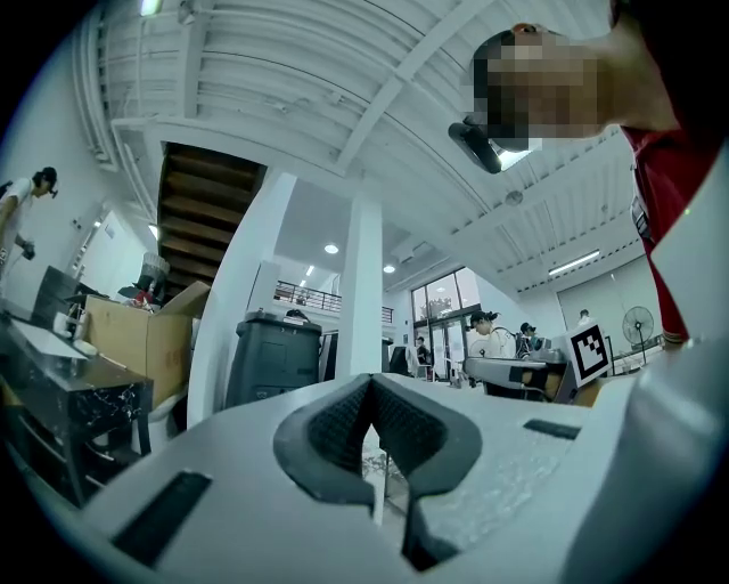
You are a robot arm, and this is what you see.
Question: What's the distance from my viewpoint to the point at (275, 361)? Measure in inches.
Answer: 36.8 in.

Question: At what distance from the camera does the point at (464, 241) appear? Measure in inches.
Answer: 99.3 in.

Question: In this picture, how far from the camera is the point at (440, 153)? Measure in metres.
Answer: 1.395 m.

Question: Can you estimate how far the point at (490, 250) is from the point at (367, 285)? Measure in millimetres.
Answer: 2823 mm.

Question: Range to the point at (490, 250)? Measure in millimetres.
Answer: 2721 mm.

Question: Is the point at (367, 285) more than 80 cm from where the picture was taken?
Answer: Yes.

